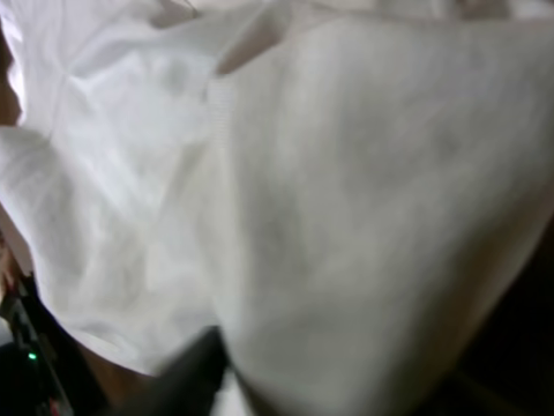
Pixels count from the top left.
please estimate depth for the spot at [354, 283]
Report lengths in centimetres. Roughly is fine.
8 cm
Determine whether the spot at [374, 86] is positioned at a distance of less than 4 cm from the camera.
no
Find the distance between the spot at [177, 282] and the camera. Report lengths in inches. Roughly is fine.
5 in
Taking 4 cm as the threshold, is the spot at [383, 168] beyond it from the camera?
yes
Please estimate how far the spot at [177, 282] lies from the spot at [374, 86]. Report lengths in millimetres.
87 mm
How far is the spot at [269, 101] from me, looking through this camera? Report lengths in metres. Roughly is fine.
0.10 m
